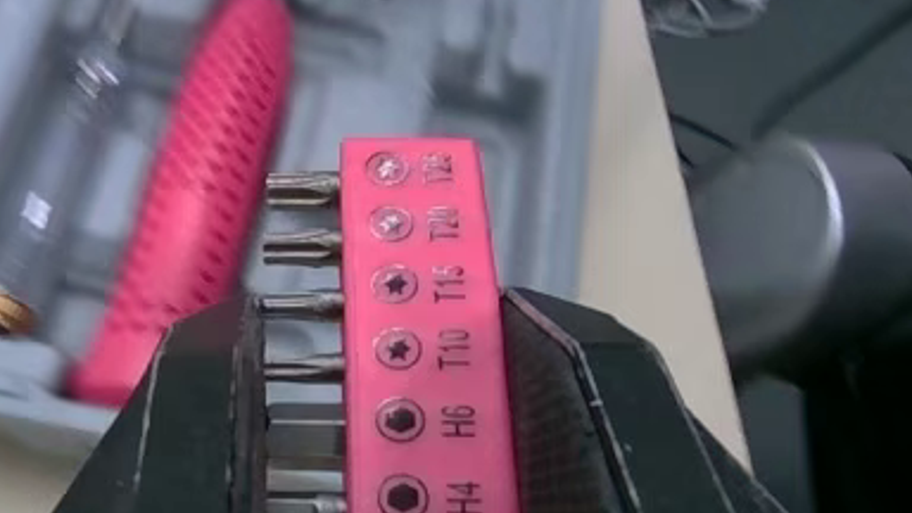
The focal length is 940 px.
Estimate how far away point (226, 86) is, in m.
0.202
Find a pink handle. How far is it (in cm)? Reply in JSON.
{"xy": [203, 195], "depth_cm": 18.7}
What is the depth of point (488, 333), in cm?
9.0
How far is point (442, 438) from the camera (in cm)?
8.5
